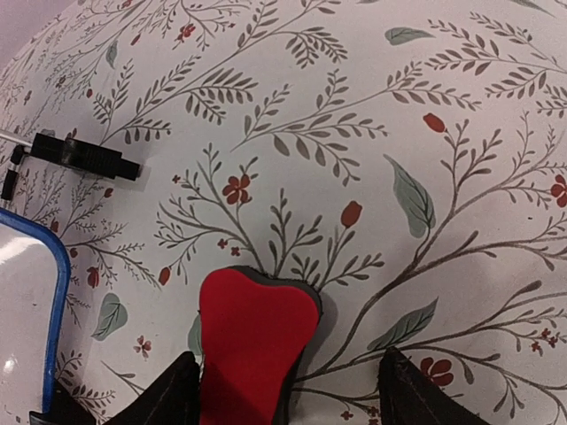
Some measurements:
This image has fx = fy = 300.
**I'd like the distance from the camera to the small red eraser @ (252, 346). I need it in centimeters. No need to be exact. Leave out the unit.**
9

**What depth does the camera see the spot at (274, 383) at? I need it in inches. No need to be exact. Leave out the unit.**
3

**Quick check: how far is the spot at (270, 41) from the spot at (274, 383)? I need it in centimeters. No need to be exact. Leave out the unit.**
15

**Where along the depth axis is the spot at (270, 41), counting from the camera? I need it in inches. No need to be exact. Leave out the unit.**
5

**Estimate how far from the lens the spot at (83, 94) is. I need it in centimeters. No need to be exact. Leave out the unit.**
18

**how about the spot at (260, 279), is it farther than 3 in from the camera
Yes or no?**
Yes

